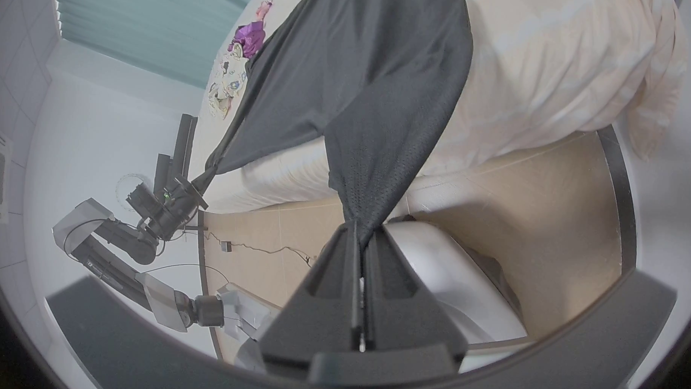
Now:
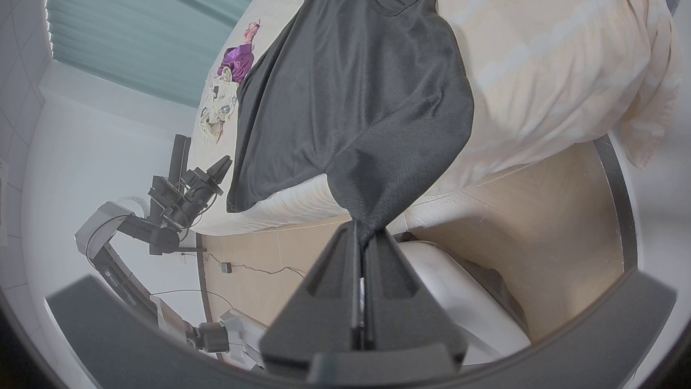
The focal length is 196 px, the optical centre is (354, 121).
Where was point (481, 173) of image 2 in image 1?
[488, 151]
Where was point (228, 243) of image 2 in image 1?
[229, 221]
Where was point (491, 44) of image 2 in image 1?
[503, 16]
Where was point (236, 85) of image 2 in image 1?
[246, 61]
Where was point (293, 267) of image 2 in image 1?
[293, 247]
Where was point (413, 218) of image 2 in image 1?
[415, 202]
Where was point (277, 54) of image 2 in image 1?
[289, 29]
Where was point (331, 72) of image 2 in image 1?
[344, 43]
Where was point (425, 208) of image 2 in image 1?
[428, 192]
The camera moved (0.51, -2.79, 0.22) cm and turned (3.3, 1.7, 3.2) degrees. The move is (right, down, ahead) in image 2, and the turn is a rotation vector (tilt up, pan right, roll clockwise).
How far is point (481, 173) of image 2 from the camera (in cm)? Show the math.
In image 1: (488, 151)
Lens distortion: too large to triangulate
Estimated depth ≈ 25.6 cm
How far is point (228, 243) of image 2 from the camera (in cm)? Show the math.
In image 1: (229, 221)
Lens distortion: too large to triangulate
Estimated depth ≈ 144.9 cm
